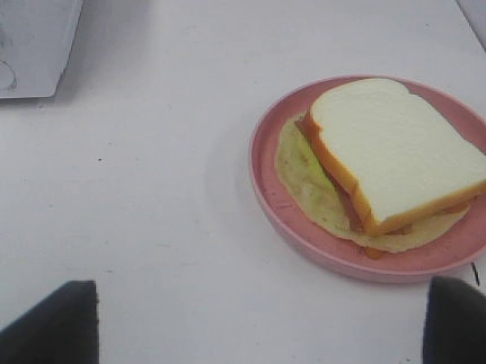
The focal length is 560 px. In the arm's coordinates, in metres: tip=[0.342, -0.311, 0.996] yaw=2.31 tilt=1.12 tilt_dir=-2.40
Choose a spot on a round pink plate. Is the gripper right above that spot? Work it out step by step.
Round pink plate: at (284, 211)
Where the gripper would land: below the image
Error right in the image ≈ 0.027 m
Error up in the image ≈ 0.223 m
Image right, in the arm's axes = (cos(yaw), sin(yaw)) = (cos(2.31), sin(2.31)) = (-0.674, 0.739)
Image up, in the arm's axes = (-sin(yaw), cos(yaw)) = (-0.739, -0.674)
Move = error right * image right + error up * image up = 0.027 * (-0.674, 0.739) + 0.223 * (-0.739, -0.674) = (-0.183, -0.130) m
New position = tip + move = (0.342, -0.311) + (-0.183, -0.130) = (0.159, -0.441) m
Distance to move = sqrt((-0.183)^2 + (-0.130)^2) = 0.224 m
Lined up (within 0.02 m)? 0.224 >= 0.02, so no
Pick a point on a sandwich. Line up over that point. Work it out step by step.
Sandwich: at (397, 152)
Where the gripper would land: below the image
Error right in the image ≈ 0.107 m
Error up in the image ≈ 0.235 m
Image right, in the arm's axes = (cos(yaw), sin(yaw)) = (cos(2.31), sin(2.31)) = (-0.674, 0.739)
Image up, in the arm's axes = (-sin(yaw), cos(yaw)) = (-0.739, -0.674)
Move = error right * image right + error up * image up = 0.107 * (-0.674, 0.739) + 0.235 * (-0.739, -0.674) = (-0.246, -0.079) m
New position = tip + move = (0.342, -0.311) + (-0.246, -0.079) = (0.096, -0.390) m
Distance to move = sqrt((-0.246)^2 + (-0.079)^2) = 0.258 m
Already lined up (within 0.02 m)? 0.258 >= 0.02, so no
